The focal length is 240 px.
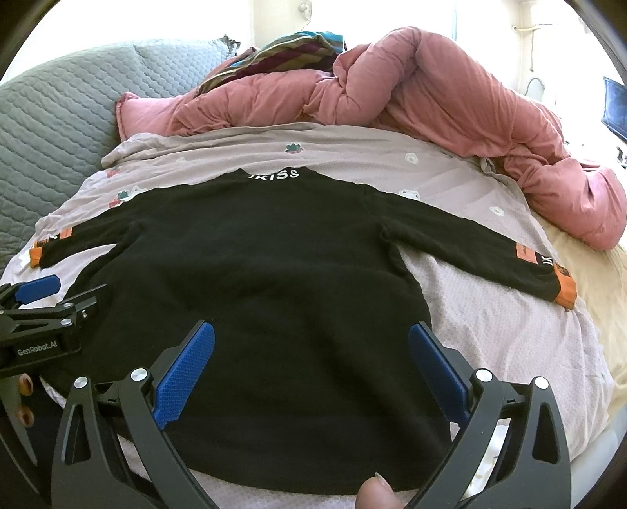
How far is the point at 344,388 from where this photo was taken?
15.8cm

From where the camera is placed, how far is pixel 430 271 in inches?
9.88

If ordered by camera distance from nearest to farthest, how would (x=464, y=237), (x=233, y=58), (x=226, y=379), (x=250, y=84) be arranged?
(x=226, y=379)
(x=464, y=237)
(x=250, y=84)
(x=233, y=58)

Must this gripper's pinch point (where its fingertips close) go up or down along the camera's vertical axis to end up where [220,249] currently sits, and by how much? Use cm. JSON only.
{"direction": "up", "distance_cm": 4.6}

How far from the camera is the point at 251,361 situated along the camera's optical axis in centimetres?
17.4

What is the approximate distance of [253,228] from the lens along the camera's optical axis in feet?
1.020

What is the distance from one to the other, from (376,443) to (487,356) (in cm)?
13.3

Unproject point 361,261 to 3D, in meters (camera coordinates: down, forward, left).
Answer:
(0.004, 0.268, -0.056)

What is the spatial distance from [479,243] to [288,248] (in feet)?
0.892

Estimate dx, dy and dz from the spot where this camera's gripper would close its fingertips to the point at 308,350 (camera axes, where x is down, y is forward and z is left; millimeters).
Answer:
(37, 52, 4)

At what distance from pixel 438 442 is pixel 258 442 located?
0.128 meters

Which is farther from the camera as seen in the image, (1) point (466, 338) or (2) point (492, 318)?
(2) point (492, 318)

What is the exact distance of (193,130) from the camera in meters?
0.596

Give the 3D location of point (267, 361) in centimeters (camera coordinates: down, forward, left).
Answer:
(8.2, 17.4, 3.4)

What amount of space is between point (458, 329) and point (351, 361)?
0.107 metres

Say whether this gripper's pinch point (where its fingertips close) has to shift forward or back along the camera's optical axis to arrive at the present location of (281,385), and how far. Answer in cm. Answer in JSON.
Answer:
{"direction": "forward", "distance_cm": 3.1}

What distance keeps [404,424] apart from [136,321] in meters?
0.254

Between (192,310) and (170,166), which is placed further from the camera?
(170,166)

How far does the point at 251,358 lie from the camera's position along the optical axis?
0.176m

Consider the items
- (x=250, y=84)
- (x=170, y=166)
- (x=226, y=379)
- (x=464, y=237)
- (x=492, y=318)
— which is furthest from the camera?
(x=250, y=84)

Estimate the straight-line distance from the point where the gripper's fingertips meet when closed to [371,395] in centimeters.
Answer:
8.1

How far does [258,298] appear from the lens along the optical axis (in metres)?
0.216

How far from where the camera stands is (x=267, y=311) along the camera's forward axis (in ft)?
0.679

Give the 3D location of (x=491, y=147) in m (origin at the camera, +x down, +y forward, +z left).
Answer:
(-0.282, 0.442, -0.461)

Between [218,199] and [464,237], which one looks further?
[218,199]

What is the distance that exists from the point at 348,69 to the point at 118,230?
27.47 inches

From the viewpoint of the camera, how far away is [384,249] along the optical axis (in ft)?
0.925
